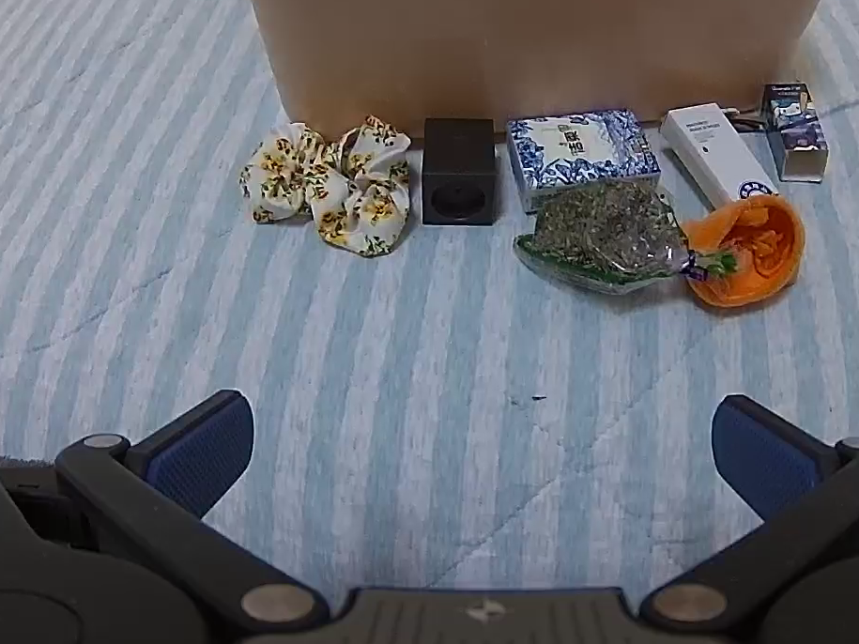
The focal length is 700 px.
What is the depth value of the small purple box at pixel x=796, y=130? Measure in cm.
32 centimetres
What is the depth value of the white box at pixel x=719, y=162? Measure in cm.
31 centimetres
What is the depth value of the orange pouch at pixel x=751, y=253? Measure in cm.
29 centimetres
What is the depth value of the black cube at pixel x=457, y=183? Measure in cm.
30 centimetres
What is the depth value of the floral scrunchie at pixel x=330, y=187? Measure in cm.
30 centimetres
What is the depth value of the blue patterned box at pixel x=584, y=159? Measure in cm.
31 centimetres
